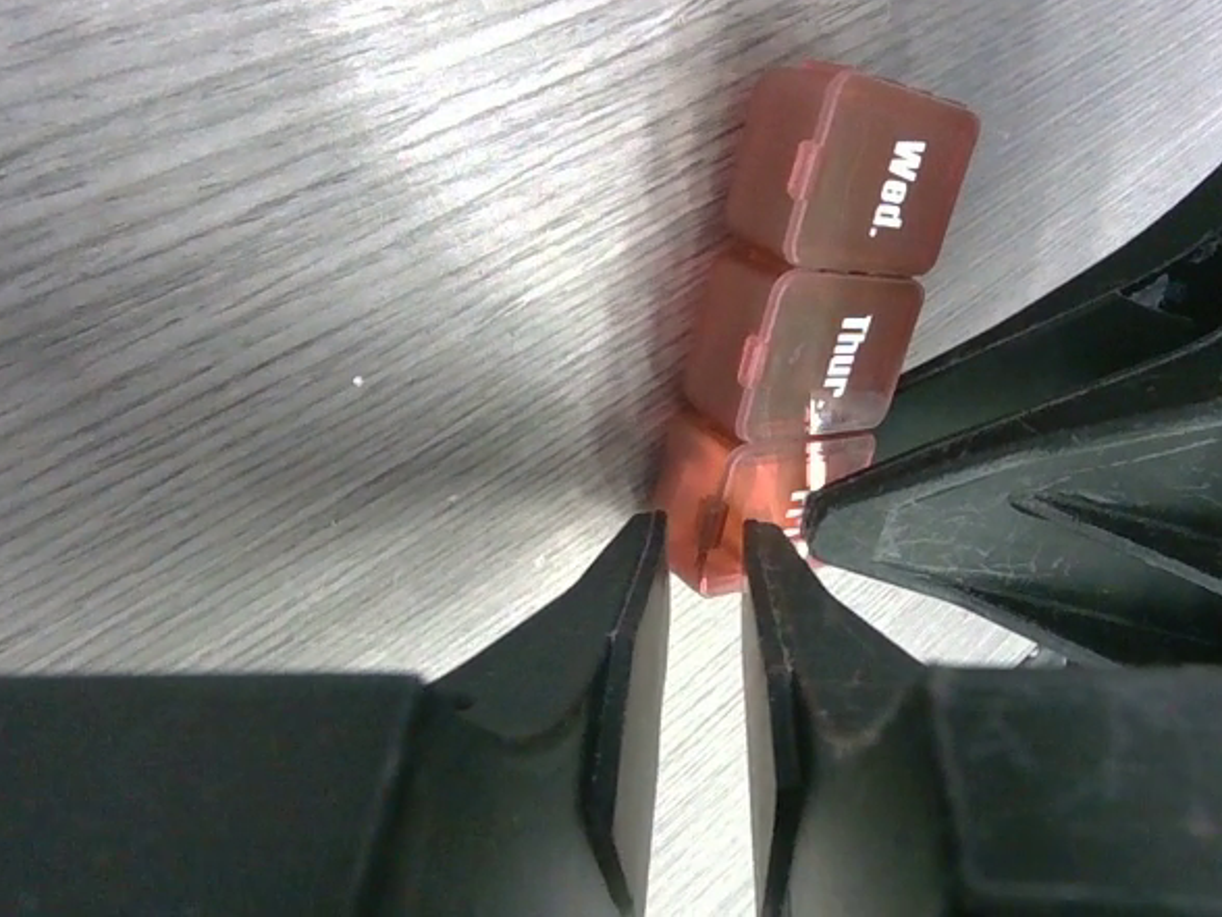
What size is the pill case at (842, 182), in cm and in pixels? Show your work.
True size: about 2.8 cm
Edges: (815, 267), (876, 79)
Size in the image = sqrt((876 - 815)^2 + (267 - 79)^2) = 198 px
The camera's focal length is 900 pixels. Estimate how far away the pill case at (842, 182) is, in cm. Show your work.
Distance from the camera = focal length * true size / size in the image = 900 * 2.8 / 198 = 12.7 cm
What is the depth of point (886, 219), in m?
0.141
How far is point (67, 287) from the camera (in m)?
0.091
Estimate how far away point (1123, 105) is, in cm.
22.6
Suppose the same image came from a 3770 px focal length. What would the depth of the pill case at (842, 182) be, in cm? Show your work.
Distance from the camera = focal length * true size / size in the image = 3770 * 2.8 / 198 = 53.3 cm
